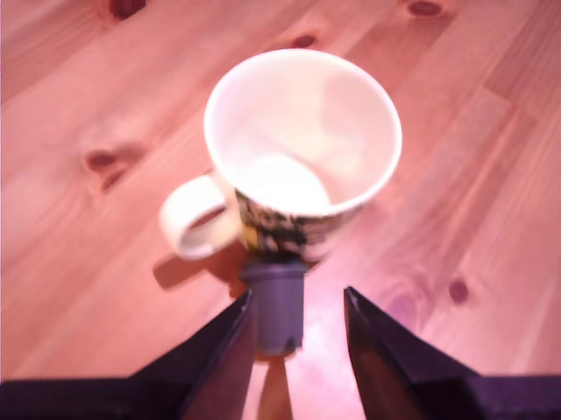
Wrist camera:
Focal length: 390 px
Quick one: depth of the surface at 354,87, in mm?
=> 183 mm.
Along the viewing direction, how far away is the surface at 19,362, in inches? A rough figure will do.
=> 7 in.
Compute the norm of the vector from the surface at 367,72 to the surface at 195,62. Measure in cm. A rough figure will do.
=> 12 cm.
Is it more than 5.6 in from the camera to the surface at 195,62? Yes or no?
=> Yes.
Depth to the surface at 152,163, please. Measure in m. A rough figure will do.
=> 0.24 m.
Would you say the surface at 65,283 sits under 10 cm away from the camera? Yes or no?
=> No.
